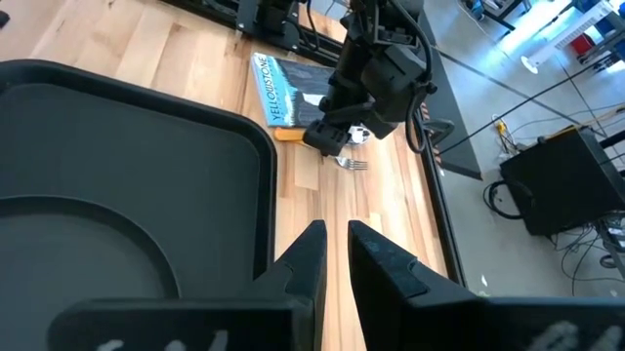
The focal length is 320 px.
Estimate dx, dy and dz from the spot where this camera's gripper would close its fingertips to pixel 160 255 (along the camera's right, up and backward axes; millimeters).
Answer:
(-171, -65, -228)

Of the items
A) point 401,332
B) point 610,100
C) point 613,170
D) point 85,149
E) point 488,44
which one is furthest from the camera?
point 610,100

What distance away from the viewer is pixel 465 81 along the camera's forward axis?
303.1 centimetres

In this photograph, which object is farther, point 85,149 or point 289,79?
point 289,79

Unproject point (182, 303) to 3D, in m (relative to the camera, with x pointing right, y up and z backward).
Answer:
(-0.014, -0.014, -0.035)

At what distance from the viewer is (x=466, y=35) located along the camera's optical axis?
143.45 inches

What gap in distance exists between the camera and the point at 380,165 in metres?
0.610

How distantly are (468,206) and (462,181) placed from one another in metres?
0.195

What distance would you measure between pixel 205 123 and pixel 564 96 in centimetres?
530.7

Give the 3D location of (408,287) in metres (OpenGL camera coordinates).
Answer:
(0.020, -0.022, -0.063)

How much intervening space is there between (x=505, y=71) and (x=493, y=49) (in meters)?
0.404

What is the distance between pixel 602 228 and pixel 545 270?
539mm

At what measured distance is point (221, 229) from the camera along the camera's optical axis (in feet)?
1.334

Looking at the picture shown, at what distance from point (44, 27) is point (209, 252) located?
38.5cm

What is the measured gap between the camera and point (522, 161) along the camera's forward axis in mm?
2320

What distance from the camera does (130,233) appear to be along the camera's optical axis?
13.44 inches

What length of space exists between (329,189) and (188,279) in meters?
0.255

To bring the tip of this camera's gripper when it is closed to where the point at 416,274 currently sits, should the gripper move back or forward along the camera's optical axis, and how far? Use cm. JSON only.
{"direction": "back", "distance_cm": 4.1}

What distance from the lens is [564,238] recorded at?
7.981 feet

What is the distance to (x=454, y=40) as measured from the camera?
339.3cm

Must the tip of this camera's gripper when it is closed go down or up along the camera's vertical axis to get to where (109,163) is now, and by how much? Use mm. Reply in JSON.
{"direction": "up", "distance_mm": 37}

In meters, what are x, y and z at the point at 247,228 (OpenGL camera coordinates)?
(-0.084, -0.068, -0.424)

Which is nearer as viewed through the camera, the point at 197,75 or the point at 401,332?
the point at 401,332

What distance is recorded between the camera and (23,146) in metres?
0.348

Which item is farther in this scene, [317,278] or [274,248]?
[274,248]

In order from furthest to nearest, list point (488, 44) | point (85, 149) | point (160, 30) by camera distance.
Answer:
point (488, 44)
point (160, 30)
point (85, 149)

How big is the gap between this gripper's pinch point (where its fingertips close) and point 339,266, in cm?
37.2
